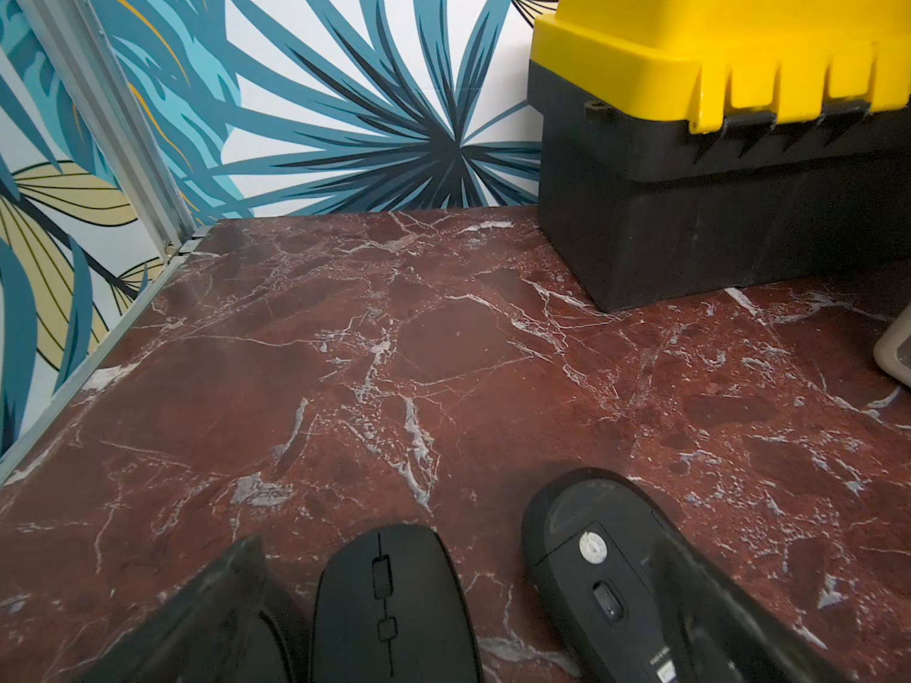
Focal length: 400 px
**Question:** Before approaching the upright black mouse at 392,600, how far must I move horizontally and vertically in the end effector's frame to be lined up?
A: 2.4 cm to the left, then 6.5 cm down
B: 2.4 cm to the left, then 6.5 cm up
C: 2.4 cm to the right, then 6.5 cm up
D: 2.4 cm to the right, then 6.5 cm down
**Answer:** A

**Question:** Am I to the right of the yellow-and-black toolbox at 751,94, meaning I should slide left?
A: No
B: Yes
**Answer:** A

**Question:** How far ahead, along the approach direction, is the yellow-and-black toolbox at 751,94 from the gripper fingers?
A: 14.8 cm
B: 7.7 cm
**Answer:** A

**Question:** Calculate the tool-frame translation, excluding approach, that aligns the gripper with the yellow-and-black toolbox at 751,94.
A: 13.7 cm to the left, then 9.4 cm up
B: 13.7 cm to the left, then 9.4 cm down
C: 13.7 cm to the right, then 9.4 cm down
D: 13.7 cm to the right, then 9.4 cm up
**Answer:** D

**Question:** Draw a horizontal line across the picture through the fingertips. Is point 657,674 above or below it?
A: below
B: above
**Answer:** A

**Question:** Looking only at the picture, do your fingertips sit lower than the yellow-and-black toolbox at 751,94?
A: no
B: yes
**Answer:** B

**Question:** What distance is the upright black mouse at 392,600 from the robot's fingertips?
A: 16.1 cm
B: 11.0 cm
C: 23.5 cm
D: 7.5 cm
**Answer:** D

